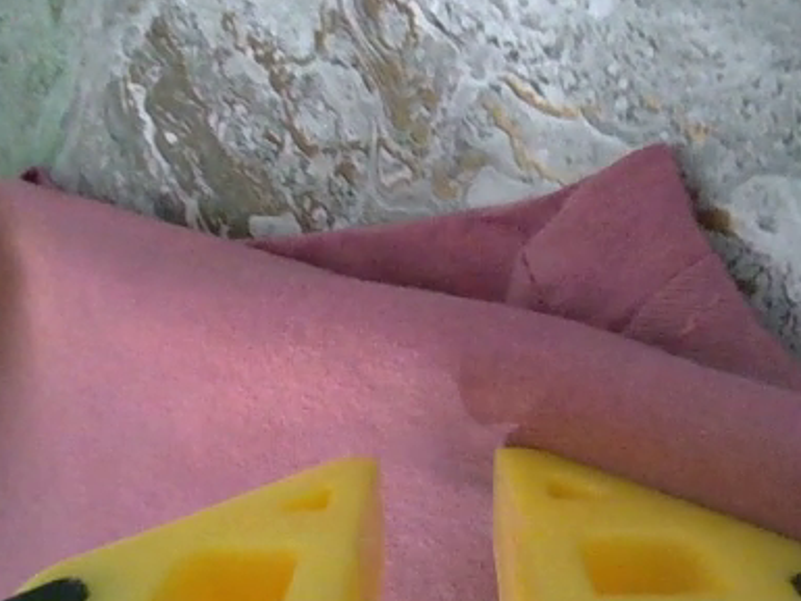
Q1. Would the hand remain short of the maroon cloth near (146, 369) following a 85 mm forward move along its axis?
A1. No.

Q2. What's the left-right separation from the fingertips to the maroon cloth? Roughly is fine.
A2. Left by 53 mm.

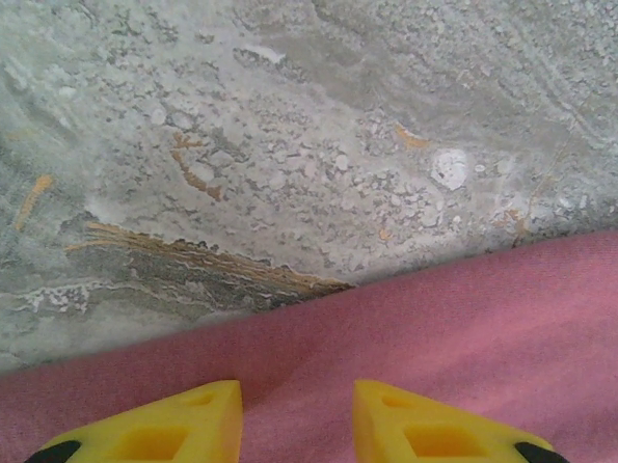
Q3. Would the hand remain short of the maroon cloth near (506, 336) following a 9 mm forward move along its axis?
A3. Yes.

Q4. What's the left-right separation from the fingertips to the maroon cloth? Roughly is fine.
A4. Right by 56 mm.

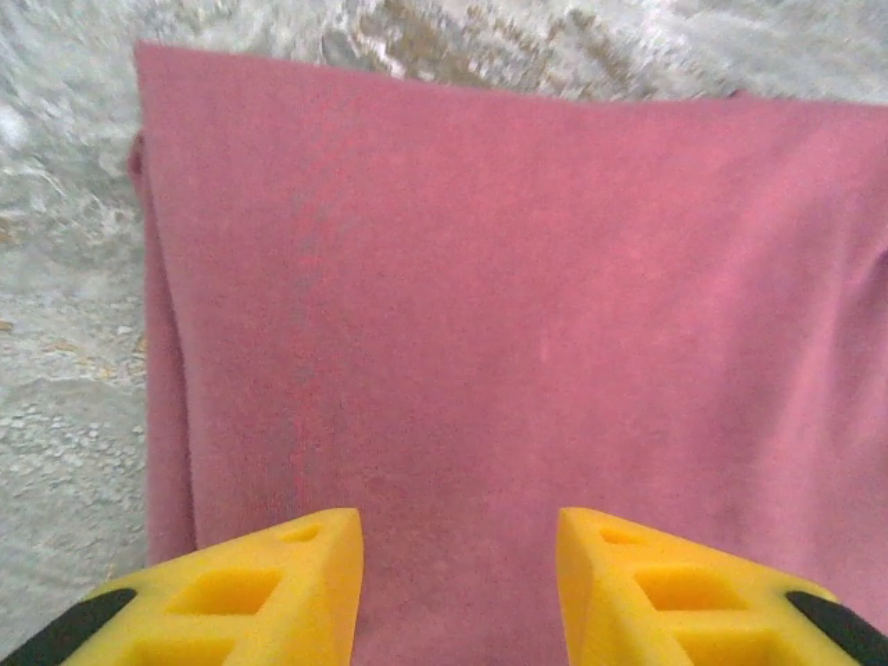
Q5. Would the hand remain short of the maroon cloth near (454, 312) following a 86 mm forward move along its axis?
A5. No.

Q6. What's the left-right separation from the fingertips to the maroon cloth? Roughly is fine.
A6. Left by 1 mm.

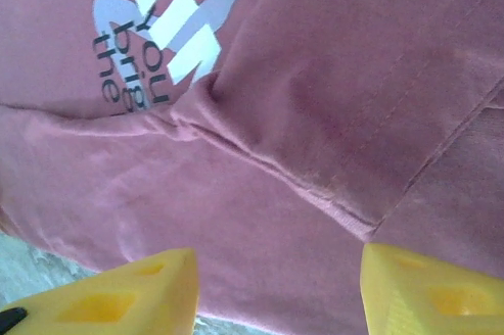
Q7. Would the hand remain short of the maroon cloth near (402, 88) following a 11 mm forward move along its axis?
A7. Yes.

Q8. What's the left-right separation from the fingertips to the maroon cloth near (402, 88)? Roughly is fine.
A8. Right by 31 mm.

